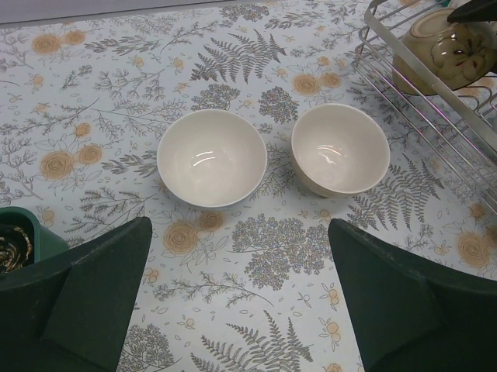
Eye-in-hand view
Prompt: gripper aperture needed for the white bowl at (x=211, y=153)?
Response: Around 0.116m

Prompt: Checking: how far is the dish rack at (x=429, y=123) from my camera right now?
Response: Around 0.440m

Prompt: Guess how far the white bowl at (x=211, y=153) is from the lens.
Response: Around 0.371m

